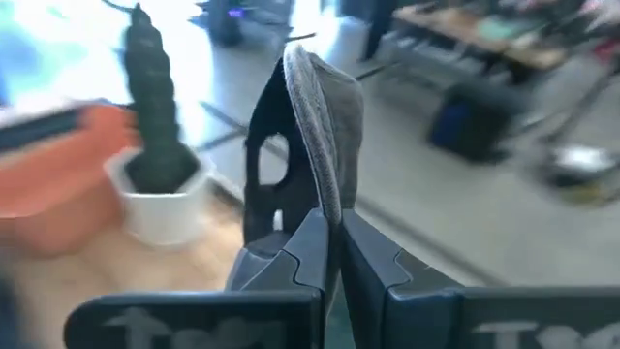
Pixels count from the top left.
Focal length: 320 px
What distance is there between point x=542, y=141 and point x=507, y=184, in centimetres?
77.9
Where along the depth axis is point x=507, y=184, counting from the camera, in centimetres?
246.3
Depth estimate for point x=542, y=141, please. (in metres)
2.835
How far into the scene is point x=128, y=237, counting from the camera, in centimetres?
53.5
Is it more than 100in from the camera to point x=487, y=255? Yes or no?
No
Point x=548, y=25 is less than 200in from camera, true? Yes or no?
Yes
